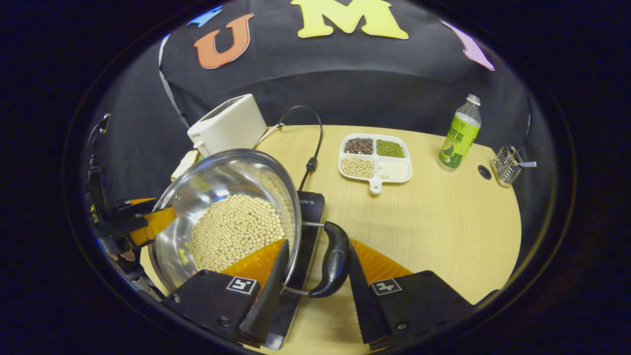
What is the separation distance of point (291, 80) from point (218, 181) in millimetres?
462

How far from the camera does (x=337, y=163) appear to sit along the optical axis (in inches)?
13.54

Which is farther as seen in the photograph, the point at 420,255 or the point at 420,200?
the point at 420,200

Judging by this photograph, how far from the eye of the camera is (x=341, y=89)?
45.0 centimetres

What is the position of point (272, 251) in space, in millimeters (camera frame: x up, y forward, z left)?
(-67, 118, 37)

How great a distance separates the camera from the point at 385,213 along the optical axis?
261mm

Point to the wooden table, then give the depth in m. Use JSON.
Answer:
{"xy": [443, 222], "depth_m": 0.219}

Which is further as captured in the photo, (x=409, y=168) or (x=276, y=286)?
(x=409, y=168)

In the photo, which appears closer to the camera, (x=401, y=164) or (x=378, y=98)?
(x=401, y=164)

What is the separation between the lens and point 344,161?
13.59 inches

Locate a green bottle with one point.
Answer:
[461, 133]

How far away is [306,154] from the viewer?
394 millimetres

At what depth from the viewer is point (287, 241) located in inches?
5.50

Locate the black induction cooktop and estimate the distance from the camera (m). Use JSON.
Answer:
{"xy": [311, 206], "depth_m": 0.233}

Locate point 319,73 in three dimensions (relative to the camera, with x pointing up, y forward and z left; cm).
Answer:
(40.7, 41.1, -1.0)

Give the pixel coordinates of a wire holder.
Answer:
(506, 165)

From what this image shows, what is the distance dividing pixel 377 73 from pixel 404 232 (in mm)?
511

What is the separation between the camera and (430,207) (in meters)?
0.25

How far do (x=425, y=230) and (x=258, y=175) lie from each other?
299 millimetres

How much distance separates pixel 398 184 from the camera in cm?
29.6

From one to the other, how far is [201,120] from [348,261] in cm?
46.9
